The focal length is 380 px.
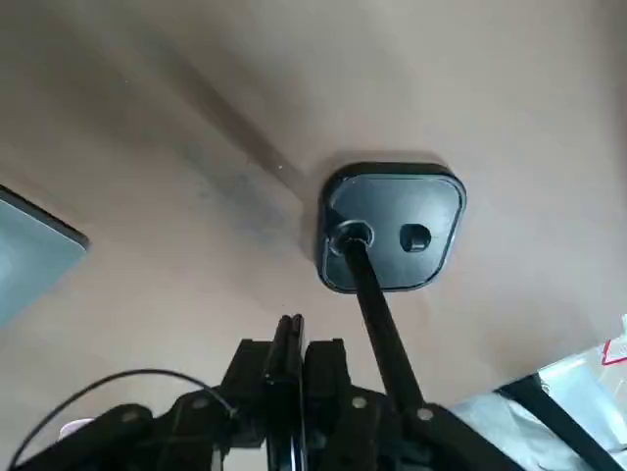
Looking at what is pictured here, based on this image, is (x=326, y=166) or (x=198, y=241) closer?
(x=326, y=166)

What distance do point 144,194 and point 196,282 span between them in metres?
0.100

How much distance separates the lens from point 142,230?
1.014 feet

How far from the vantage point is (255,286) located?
36.7 cm

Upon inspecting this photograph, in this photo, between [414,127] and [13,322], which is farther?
[13,322]

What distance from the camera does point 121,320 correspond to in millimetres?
374

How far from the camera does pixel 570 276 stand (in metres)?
0.423

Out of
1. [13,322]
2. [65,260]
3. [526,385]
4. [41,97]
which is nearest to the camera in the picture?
[41,97]

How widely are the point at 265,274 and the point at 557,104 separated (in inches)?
10.96

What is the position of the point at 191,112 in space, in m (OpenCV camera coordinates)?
(-0.084, -0.086, 0.254)

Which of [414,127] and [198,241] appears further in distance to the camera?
[198,241]

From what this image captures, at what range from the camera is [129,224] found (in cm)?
30.4

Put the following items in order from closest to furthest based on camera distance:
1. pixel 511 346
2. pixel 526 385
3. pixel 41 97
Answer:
pixel 41 97 → pixel 511 346 → pixel 526 385

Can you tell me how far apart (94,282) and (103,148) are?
13.6 cm

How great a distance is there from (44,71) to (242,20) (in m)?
0.124

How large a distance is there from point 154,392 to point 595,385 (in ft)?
8.123

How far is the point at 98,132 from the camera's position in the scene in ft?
0.836

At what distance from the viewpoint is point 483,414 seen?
26.41 inches

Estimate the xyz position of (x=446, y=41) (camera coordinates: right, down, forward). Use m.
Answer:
(0.085, -0.130, 0.247)

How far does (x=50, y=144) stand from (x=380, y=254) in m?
0.263

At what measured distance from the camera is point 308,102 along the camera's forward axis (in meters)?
0.261

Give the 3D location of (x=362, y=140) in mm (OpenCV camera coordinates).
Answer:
(35, -74, 285)

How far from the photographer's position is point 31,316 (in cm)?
35.4
